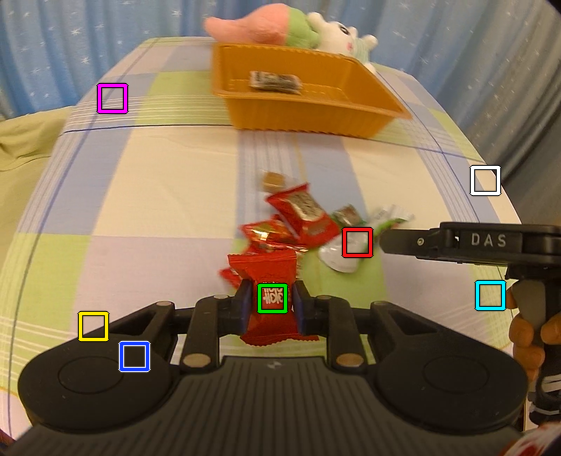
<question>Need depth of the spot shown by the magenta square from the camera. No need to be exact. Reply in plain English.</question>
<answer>13 inches from the camera.</answer>
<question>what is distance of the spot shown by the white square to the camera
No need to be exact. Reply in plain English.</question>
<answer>16 inches.</answer>
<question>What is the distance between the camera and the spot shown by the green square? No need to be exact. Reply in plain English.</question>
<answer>Maybe 5 inches.</answer>
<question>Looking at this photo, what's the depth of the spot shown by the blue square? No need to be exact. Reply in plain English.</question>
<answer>Estimated at 2 inches.</answer>
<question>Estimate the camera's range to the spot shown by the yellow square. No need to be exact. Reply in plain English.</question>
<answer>Approximately 7 inches.</answer>
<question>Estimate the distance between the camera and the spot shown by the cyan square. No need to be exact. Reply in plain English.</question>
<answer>That's 10 inches.</answer>
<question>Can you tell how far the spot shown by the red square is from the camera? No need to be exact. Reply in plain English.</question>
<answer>The depth is 9 inches.</answer>
